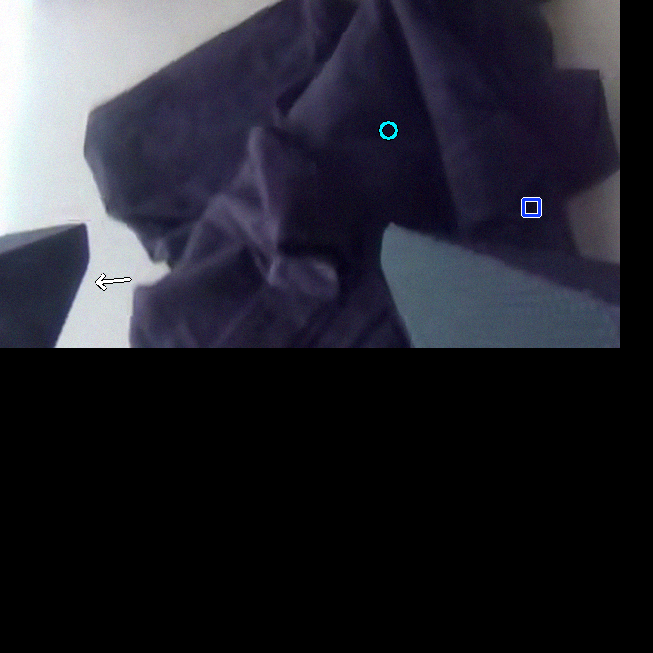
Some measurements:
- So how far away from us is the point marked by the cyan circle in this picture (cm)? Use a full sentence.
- In camera coordinates, the point marked by the cyan circle has a depth of 20.1cm.
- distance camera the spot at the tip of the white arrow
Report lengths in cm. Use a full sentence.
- Looking through the camera, the spot at the tip of the white arrow is about 33.6cm away.
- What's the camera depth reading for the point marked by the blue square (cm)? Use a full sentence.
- Relative to the camera, the point marked by the blue square sits at a depth of 17.7cm.
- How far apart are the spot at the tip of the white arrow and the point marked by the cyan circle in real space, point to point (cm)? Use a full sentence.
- The 3D distance between the spot at the tip of the white arrow and the point marked by the cyan circle comes to 24.5cm.
